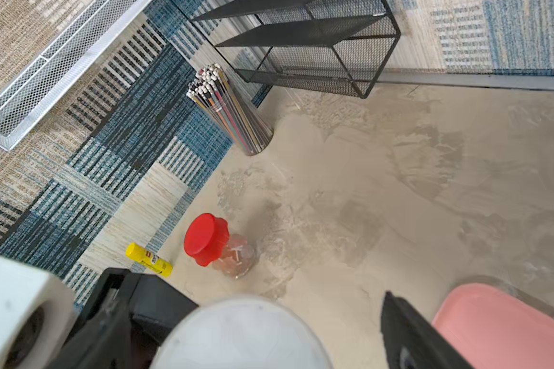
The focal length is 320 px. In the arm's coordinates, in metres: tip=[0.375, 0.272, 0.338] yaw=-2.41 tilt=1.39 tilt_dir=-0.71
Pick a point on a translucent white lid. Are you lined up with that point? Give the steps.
Translucent white lid: pixel (240, 364)
Spot straight below the gripper: (259, 320)
Offset right in the image ≈ -0.002 m
Offset up in the image ≈ -0.011 m
Image right, in the arm's axes = (cos(yaw), sin(yaw)) = (cos(-2.41), sin(-2.41)) = (-0.744, -0.668)
Image up, in the arm's axes = (-sin(yaw), cos(yaw)) = (0.668, -0.744)
Move = offset right × image right + offset up × image up = -0.002 × (-0.744, -0.668) + (-0.011) × (0.668, -0.744) = (-0.006, 0.010) m
New position = tip + move = (0.375, 0.272) + (-0.006, 0.010) = (0.369, 0.282) m
Distance to move = √((-0.006)² + 0.010²) = 0.012 m
Lined up (within 0.02 m)? 0.012 < 0.02, so yes
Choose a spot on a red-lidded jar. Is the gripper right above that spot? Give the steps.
Red-lidded jar: pixel (206, 241)
Spot straight below the gripper: (259, 320)
Offset right in the image ≈ -0.238 m
Offset up in the image ≈ 0.233 m
Image right, in the arm's axes = (cos(yaw), sin(yaw)) = (cos(-2.41), sin(-2.41)) = (-0.744, -0.668)
Image up, in the arm's axes = (-sin(yaw), cos(yaw)) = (0.668, -0.744)
Move = offset right × image right + offset up × image up = -0.238 × (-0.744, -0.668) + 0.233 × (0.668, -0.744) = (0.333, -0.014) m
New position = tip + move = (0.375, 0.272) + (0.333, -0.014) = (0.708, 0.258) m
Distance to move = √(0.333² + (-0.014)²) = 0.333 m
Lined up (within 0.02 m)? 0.333 ≥ 0.02, so no
